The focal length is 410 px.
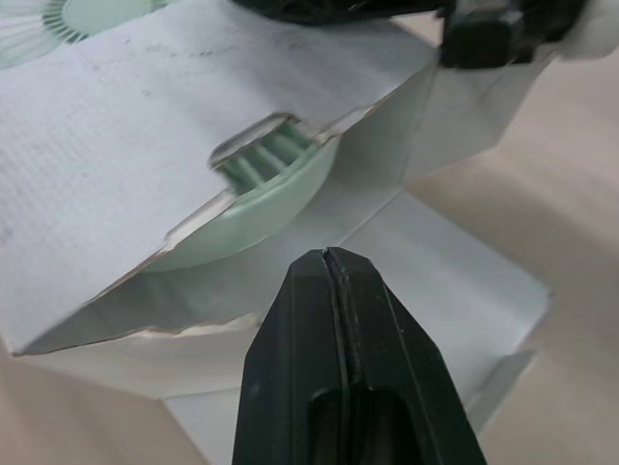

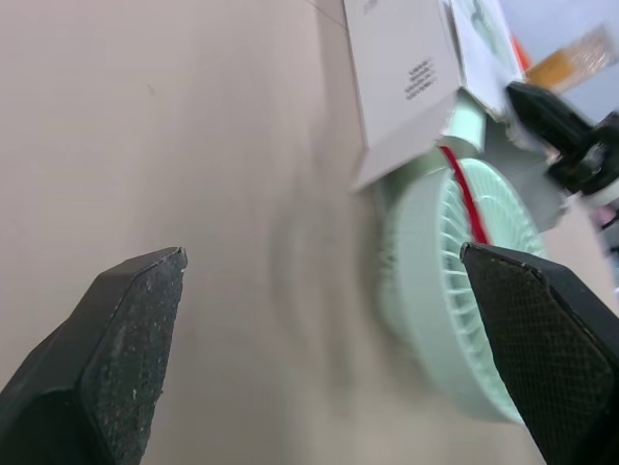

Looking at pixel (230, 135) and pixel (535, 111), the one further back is pixel (535, 111).
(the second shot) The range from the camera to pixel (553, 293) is 0.069 m.
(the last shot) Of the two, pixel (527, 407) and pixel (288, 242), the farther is pixel (288, 242).
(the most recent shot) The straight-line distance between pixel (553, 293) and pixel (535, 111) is 0.318 m.
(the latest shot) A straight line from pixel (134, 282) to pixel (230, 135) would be 0.173 m long.
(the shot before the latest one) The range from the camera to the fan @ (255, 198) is 0.113 m.
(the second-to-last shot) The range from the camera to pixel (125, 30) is 0.141 m.
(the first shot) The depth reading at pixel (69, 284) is 0.091 m.
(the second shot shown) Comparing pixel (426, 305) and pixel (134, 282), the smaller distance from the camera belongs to pixel (134, 282).
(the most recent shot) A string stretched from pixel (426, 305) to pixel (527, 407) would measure 0.105 m.
